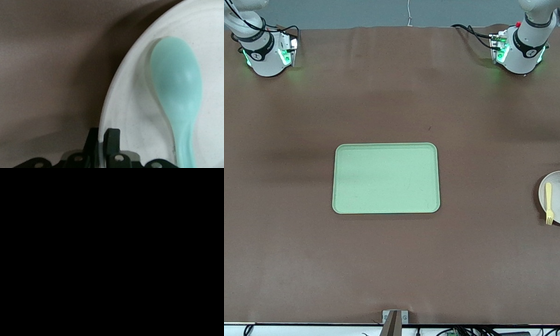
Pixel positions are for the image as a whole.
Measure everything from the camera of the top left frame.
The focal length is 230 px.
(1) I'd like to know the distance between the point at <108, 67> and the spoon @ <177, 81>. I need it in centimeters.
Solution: 4.8 centimetres.
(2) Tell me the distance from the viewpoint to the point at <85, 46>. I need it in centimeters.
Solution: 14.8 centimetres.
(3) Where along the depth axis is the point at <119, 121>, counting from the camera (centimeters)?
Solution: 16.3 centimetres.
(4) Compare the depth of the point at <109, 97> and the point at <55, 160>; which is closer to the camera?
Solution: The point at <109, 97>.
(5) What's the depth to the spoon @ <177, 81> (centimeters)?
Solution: 15.5 centimetres.
